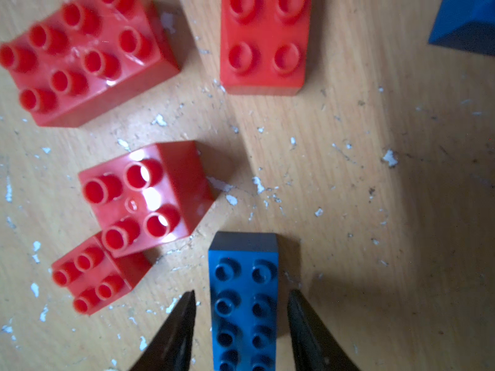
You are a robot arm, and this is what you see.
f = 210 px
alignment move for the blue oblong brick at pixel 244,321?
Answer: right 0.3 cm / down 0.8 cm
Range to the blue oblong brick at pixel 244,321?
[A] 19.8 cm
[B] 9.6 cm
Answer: [B]
